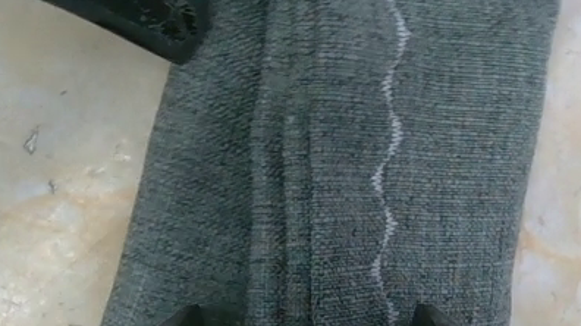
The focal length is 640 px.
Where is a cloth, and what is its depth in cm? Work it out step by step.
Position in the image: (335, 185)
Edge pixels: (140, 188), (514, 247)
Span in pixels = √((514 - 140)² + (247 - 188)²) = 379 px
Physical span ≈ 9.3 cm
Depth = focal length · physical span / span in pixels = 640 · 9.3 / 379 = 15.7 cm
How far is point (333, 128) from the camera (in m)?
0.14
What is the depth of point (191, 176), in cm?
14.9
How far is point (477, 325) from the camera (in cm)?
15.6
